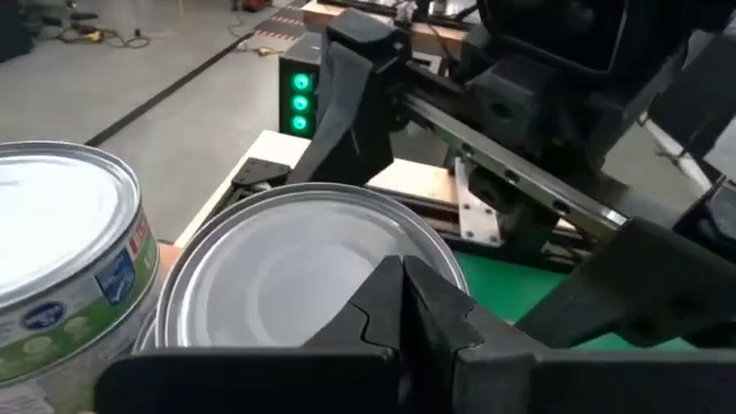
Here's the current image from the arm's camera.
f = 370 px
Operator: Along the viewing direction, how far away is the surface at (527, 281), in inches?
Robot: 17.7 in.
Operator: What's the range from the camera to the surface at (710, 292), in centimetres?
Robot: 8.8 cm.
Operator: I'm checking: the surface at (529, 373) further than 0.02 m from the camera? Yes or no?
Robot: Yes.
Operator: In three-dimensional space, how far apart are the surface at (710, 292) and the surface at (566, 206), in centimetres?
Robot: 4.3 cm.
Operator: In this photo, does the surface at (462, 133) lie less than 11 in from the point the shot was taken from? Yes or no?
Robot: Yes.
